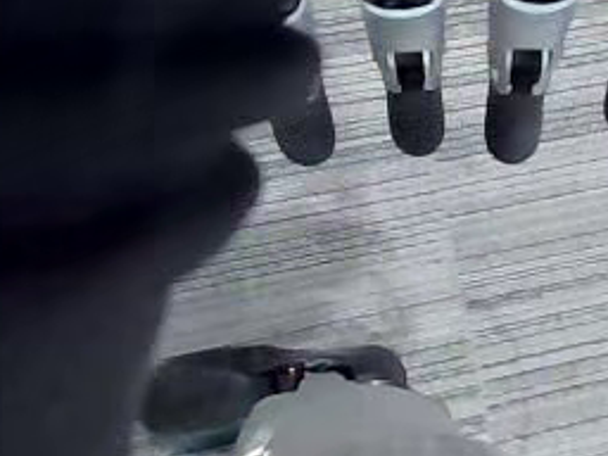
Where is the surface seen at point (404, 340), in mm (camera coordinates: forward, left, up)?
(565, -77, -85)

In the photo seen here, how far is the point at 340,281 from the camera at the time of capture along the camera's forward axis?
22.50 inches

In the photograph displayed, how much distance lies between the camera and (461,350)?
562mm

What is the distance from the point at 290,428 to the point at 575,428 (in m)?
0.324

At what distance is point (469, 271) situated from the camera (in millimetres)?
567

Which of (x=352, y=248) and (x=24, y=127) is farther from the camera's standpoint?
(x=352, y=248)

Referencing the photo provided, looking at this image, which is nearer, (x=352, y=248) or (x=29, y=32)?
(x=29, y=32)

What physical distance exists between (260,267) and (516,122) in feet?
1.174

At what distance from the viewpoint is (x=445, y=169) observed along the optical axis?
57.5cm

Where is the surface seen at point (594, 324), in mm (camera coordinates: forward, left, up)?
(559, -225, -76)

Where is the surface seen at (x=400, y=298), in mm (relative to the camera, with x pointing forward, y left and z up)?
(568, -74, -54)

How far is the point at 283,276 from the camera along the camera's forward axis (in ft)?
1.883

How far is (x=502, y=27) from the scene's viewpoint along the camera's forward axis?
0.164 metres

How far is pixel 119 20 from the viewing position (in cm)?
5.6

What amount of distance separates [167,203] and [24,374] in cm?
2.1

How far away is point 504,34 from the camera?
0.169m

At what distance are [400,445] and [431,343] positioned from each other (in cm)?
28.5

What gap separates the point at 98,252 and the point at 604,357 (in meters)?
0.559

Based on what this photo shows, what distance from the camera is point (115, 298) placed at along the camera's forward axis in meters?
0.069

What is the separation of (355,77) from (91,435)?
1.721ft
